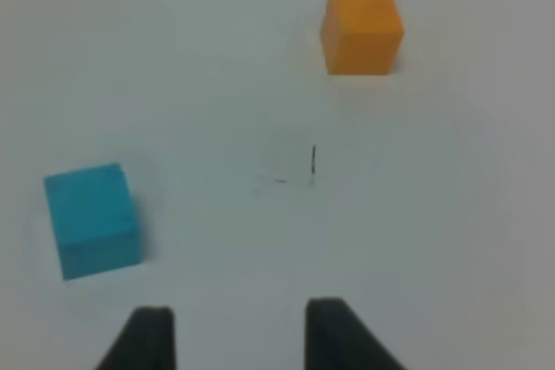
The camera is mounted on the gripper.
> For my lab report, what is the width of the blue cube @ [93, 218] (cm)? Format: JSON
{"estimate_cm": 4.2}
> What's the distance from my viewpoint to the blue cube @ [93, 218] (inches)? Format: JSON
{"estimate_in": 14.2}
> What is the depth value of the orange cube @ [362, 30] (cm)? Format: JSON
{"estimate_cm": 45.0}
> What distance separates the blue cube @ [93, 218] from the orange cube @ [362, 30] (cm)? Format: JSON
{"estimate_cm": 20.5}
